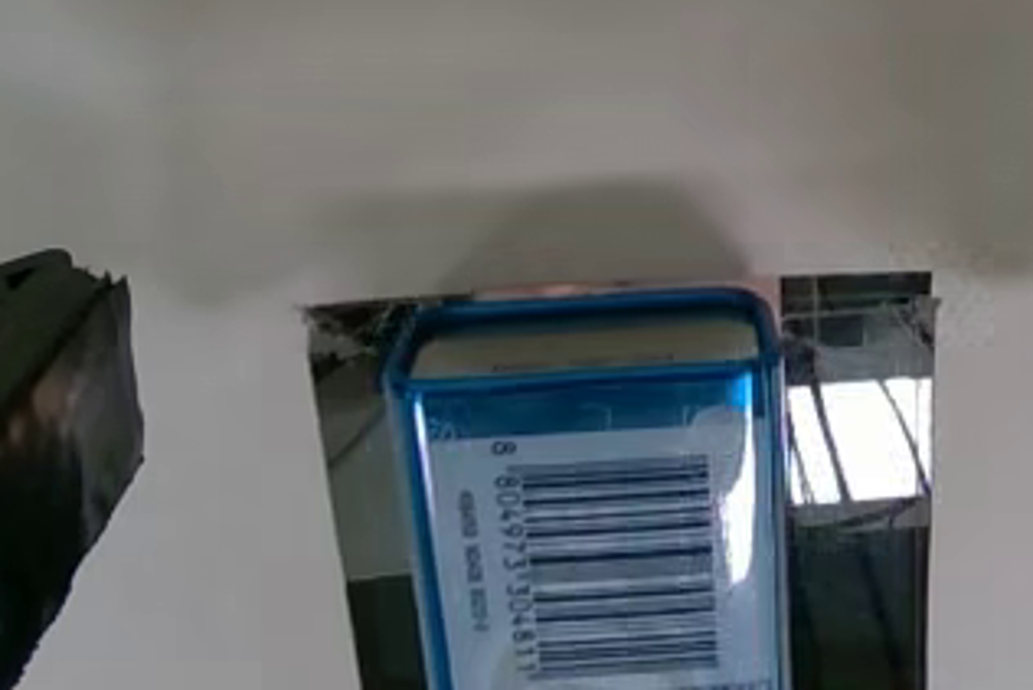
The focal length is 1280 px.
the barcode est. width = 0.7 inches.
